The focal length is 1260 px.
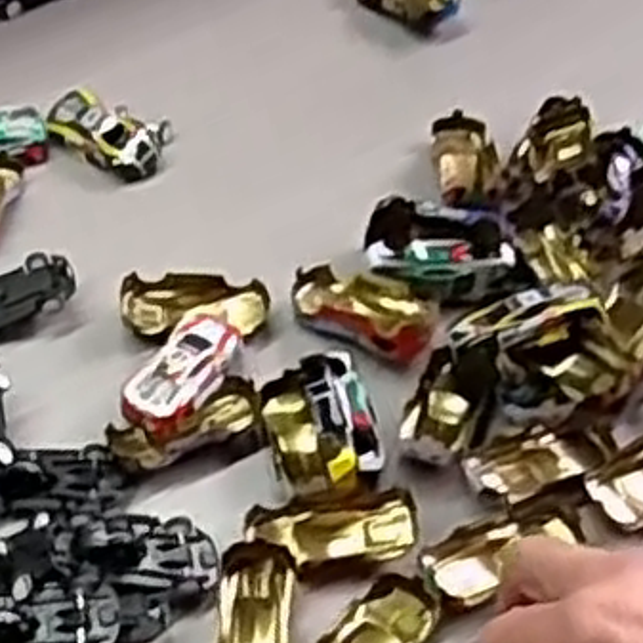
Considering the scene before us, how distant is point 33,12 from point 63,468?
31.9cm

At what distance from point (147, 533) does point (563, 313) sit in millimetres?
187

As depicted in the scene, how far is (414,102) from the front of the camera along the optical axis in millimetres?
666

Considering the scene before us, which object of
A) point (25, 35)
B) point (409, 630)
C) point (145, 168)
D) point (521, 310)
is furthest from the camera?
point (25, 35)

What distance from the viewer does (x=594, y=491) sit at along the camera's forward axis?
489mm

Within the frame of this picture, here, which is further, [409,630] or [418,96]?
[418,96]

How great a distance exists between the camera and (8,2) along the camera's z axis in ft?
2.32

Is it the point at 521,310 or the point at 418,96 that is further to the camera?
the point at 418,96

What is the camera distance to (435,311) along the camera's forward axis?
53.8 centimetres

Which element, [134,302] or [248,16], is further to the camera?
[248,16]

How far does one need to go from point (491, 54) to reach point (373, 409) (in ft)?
0.91

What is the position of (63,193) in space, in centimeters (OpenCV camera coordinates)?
(-12.4, -6.2, 60.5)

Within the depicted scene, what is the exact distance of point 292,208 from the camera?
611 mm

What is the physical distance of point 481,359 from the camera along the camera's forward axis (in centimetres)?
53.6

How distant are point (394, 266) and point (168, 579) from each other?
0.585ft

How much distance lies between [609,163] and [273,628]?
0.882 feet

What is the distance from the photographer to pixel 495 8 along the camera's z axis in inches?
28.66

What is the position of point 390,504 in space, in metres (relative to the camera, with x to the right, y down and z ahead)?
(0.026, 0.070, 0.484)

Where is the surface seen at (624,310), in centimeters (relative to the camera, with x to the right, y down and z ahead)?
(12.7, -0.4, 55.4)

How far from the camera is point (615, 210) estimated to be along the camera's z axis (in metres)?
0.56

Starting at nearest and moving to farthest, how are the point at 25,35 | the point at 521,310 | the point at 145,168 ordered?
1. the point at 521,310
2. the point at 145,168
3. the point at 25,35

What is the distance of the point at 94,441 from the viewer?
1.628 ft

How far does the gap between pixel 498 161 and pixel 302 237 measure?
103 mm
